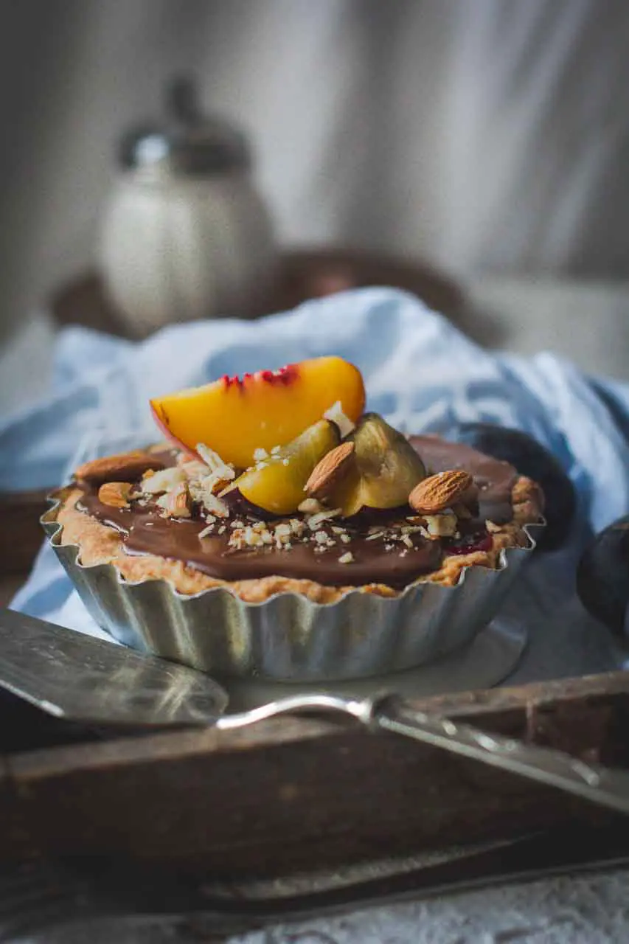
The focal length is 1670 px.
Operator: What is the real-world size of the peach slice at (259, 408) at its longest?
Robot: 5.4 cm
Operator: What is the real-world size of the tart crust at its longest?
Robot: 11.7 cm
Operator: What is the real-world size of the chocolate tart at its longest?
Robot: 11.3 cm
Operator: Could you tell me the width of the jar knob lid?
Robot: 5.3 cm
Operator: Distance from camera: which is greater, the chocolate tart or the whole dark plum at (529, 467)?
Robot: the whole dark plum
